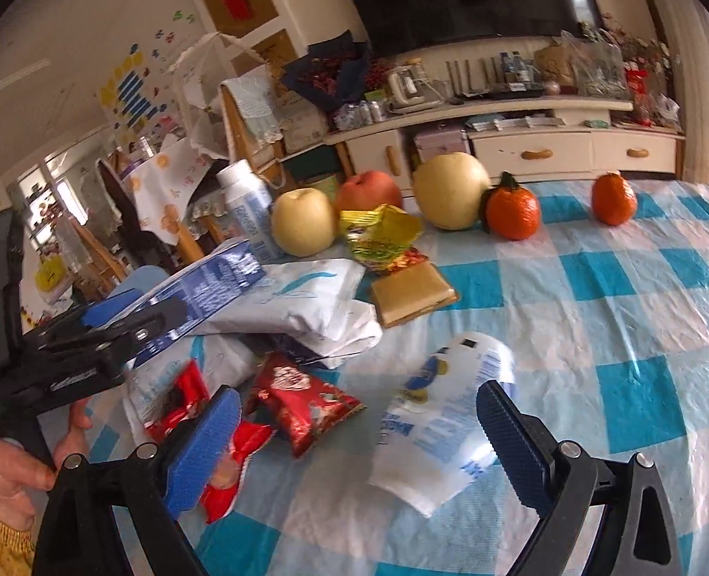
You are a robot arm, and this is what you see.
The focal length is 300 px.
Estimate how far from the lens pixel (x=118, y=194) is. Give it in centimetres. roughly 106.8 centimetres
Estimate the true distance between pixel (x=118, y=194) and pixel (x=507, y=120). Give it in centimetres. roughly 177.4 centimetres
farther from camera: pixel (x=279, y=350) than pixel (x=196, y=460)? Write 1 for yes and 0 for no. 1
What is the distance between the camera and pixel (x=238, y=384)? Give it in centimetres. roughly 21.8 centimetres
